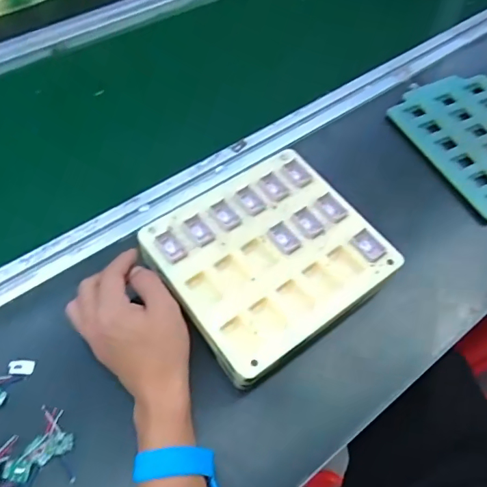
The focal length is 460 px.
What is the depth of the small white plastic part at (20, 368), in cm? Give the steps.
Opposite edges: (7, 366), (34, 367)
Real size ≈ 2.5 cm
Apparent size = √((34 - 7)² + (367 - 366)²) = 27 px
Depth = focal length × real size / apparent size = 460 × 2.5 / 27 = 42.6 cm
